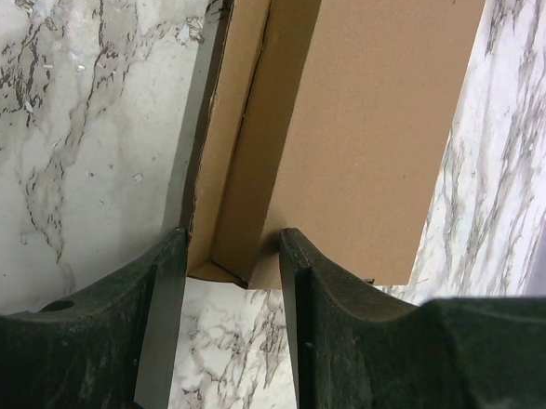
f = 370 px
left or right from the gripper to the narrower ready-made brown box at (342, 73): right
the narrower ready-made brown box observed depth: 6.0 inches
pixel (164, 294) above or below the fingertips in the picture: below
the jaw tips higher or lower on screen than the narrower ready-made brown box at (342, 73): lower
